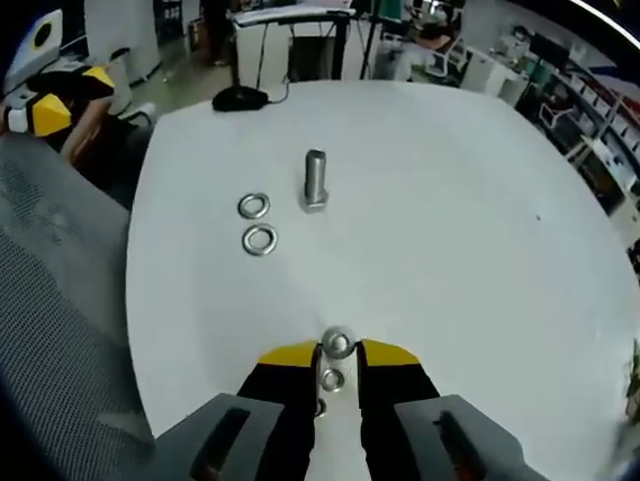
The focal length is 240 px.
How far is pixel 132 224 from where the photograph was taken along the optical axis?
233mm

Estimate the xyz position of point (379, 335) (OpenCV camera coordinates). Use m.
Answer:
(0.051, 0.082, 0.189)

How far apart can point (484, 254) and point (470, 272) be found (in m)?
0.039

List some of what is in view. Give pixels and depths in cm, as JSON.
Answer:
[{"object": "threaded stud", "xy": [315, 180], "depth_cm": 22.5}]

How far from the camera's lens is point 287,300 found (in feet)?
0.664

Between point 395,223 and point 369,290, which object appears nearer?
point 369,290

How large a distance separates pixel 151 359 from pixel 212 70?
325.5 cm

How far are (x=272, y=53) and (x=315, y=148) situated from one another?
1.883m

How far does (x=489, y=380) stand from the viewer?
0.159 meters

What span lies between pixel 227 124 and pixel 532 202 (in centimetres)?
56.8

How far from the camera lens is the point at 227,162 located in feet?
0.964

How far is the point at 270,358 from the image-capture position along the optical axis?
8.8 centimetres

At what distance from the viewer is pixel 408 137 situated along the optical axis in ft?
1.152

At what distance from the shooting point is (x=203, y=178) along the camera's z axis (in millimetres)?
277

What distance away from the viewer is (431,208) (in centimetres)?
26.9

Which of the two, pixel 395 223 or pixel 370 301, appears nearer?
pixel 370 301

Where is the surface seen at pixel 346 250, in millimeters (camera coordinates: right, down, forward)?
(27, 10, 232)
